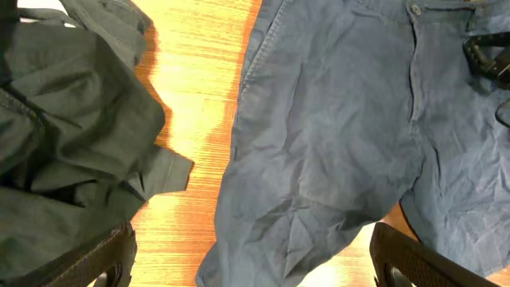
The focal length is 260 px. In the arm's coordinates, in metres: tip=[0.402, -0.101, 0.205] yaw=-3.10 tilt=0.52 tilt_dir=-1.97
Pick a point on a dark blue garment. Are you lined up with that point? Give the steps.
Dark blue garment: pixel (367, 127)
Spot straight below the gripper: (210, 174)
Gap right in the image ≈ 0.207 m
Gap up in the image ≈ 0.061 m
Image right, in the arm's axes = (cos(yaw), sin(yaw)) = (cos(-3.10), sin(-3.10)) = (-0.999, -0.042)
Image up, in the arm's axes = (-sin(yaw), cos(yaw)) = (0.042, -0.999)
Move = gap right · image right + gap up · image up = 0.207 · (-0.999, -0.042) + 0.061 · (0.042, -0.999) = (-0.204, -0.070) m
Goal = tip + move = (0.402, -0.101) + (-0.204, -0.070) = (0.198, -0.171) m
Distance to move = √((-0.204)² + (-0.070)²) = 0.216 m
Lined up (within 0.02 m)? 0.216 ≥ 0.02, so no
